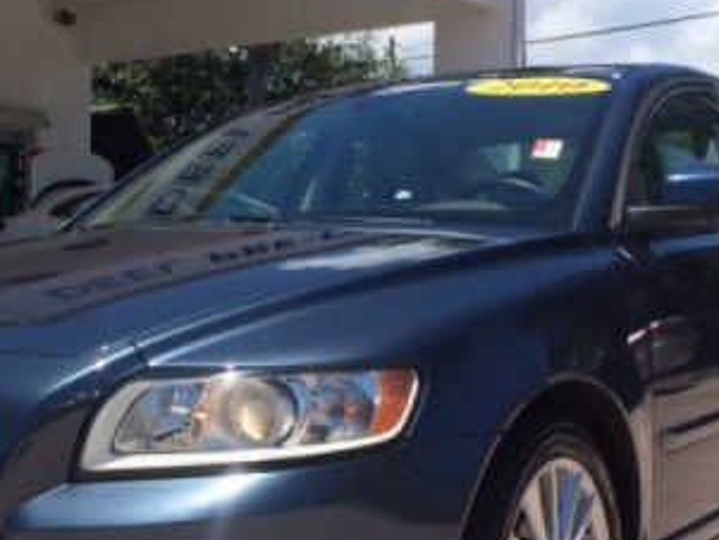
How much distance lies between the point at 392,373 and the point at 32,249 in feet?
4.70

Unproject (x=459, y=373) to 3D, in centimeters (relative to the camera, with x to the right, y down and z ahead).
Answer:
(19, 20, 270)

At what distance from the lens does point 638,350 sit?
3.29m

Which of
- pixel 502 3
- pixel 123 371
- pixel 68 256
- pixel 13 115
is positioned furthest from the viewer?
pixel 13 115

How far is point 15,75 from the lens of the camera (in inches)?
609

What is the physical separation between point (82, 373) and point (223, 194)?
1572 mm

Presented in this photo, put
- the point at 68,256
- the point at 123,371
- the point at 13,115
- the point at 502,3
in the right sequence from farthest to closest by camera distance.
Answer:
1. the point at 13,115
2. the point at 502,3
3. the point at 68,256
4. the point at 123,371

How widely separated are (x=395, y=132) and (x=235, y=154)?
0.55 meters

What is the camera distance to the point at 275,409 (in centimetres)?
251

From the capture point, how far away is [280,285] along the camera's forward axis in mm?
2782

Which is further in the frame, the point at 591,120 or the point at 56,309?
the point at 591,120

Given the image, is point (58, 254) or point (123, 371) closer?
point (123, 371)

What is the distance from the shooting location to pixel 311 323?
2634mm

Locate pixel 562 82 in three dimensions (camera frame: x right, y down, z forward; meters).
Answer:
(0.57, -0.53, 4.03)

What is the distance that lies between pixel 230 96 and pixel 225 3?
459 inches

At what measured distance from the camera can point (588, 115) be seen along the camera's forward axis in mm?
3764

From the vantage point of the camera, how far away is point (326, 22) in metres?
14.1

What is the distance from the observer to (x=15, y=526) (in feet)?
7.88

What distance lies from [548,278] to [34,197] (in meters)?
13.0

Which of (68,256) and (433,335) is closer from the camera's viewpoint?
(433,335)

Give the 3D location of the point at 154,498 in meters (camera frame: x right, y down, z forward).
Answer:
(-0.36, 0.40, 2.40)

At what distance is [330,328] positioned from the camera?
263cm

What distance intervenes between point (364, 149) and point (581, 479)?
1305 mm
